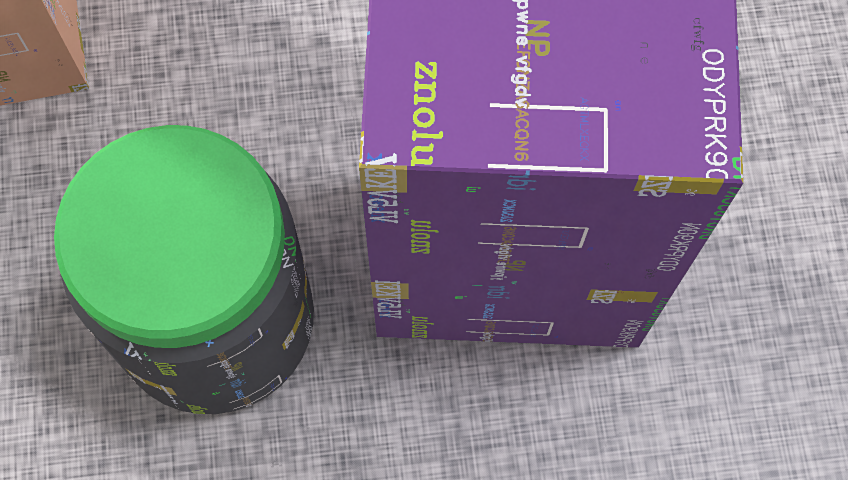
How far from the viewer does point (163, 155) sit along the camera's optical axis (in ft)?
1.340

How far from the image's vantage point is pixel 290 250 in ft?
1.372

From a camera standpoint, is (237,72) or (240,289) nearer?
(240,289)

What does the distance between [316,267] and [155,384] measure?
0.087m

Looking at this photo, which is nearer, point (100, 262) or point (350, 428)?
point (100, 262)

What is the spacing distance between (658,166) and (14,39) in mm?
257

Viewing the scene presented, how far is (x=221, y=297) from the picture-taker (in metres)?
0.394

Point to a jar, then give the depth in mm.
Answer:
[186,268], 397 mm

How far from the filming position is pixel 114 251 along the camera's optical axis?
15.68 inches

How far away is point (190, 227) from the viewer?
40.1 cm

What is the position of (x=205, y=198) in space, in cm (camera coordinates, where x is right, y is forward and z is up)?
(-6.6, 40.4, 1.2)

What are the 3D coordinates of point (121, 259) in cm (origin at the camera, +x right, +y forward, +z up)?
(-9.0, 39.8, -0.6)

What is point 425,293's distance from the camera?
1.446ft

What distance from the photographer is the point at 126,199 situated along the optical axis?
40.4 centimetres

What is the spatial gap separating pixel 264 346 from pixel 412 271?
0.055m

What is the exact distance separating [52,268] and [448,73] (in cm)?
22.3

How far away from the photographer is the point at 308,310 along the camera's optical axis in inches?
18.58

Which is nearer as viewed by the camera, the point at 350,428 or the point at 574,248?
the point at 574,248
